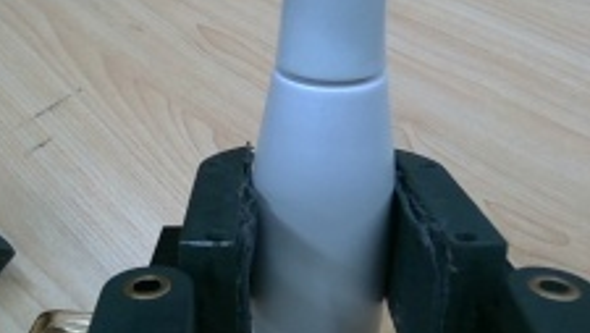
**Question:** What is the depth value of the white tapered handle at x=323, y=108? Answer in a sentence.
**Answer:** The white tapered handle at x=323, y=108 sits about 8.1 centimetres away.

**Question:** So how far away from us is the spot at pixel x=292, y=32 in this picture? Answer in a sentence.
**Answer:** The depth is 8.1 centimetres.

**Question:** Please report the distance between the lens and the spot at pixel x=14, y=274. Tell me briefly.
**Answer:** 23.8 centimetres, roughly.

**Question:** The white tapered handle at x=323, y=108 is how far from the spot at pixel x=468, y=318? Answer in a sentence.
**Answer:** It comes to 3.4 centimetres.

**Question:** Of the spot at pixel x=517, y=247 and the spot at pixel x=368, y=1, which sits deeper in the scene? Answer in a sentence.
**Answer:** The spot at pixel x=517, y=247 sits farther back.

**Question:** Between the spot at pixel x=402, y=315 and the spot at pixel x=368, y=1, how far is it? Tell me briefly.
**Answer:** Around 4.8 centimetres, point to point.

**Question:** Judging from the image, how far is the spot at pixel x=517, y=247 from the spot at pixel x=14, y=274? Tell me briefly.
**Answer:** Around 21.2 centimetres, point to point.

